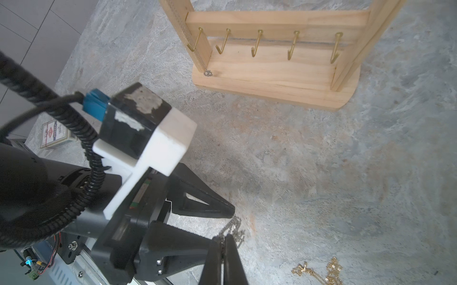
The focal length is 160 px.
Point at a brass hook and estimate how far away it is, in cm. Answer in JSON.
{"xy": [260, 31], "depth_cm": 18.6}
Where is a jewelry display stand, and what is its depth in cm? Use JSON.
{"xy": [250, 63], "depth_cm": 27.1}
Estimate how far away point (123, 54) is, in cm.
38.6
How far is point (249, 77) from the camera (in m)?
0.268
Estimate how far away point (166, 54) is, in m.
0.345
